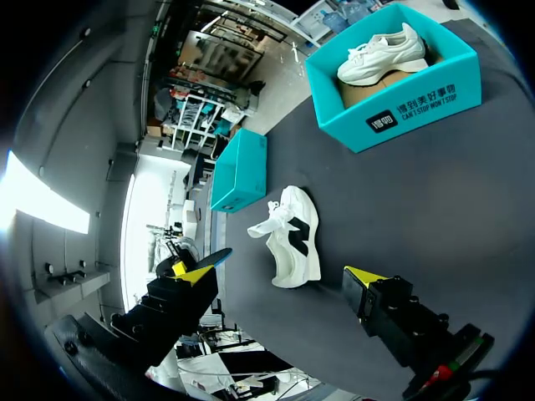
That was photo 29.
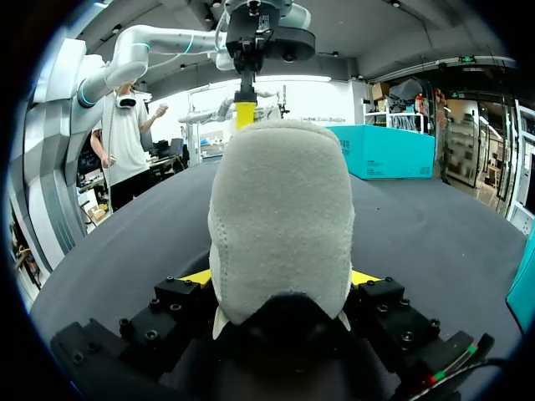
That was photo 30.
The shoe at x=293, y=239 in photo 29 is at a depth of 16.8in.
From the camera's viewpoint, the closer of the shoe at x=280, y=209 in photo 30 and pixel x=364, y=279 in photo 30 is the shoe at x=280, y=209 in photo 30.
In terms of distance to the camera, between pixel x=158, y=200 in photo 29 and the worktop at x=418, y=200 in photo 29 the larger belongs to pixel x=158, y=200 in photo 29.
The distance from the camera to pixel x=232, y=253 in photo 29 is 36.4in.
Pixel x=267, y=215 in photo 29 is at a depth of 26.9in.
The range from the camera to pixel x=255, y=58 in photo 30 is 6.5in.
